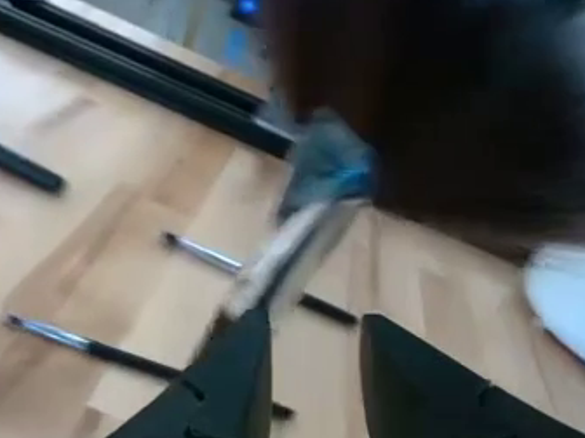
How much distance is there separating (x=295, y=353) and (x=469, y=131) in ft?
0.785

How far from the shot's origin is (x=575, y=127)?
84mm

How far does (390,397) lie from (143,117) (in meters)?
0.422

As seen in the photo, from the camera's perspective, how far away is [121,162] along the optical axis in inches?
15.64

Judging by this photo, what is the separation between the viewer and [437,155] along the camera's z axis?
0.094 metres

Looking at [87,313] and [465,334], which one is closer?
[87,313]

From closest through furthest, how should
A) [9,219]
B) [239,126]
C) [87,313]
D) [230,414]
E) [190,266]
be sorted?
[230,414], [87,313], [9,219], [190,266], [239,126]

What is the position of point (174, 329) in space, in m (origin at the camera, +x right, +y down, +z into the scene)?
(-0.061, 0.057, 0.288)

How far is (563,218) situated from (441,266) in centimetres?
38.6

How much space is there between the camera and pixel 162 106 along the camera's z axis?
0.498 metres

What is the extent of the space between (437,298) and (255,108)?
25.0 centimetres

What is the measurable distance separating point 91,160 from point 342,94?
0.323m

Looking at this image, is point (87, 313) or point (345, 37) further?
point (87, 313)

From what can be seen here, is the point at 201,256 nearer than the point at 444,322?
Yes

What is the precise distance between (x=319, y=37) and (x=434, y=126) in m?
0.023

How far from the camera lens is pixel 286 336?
320 mm

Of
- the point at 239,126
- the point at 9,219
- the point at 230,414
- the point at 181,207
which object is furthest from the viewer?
the point at 239,126

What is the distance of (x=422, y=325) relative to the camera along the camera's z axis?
1.267 feet

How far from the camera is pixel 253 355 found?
0.083 metres

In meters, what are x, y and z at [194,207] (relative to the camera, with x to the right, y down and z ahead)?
(-0.068, -0.008, 0.388)

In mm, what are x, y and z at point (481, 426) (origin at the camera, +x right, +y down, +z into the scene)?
(22, 24, 64)

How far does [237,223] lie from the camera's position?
39.6cm

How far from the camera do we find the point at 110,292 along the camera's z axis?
0.290 m
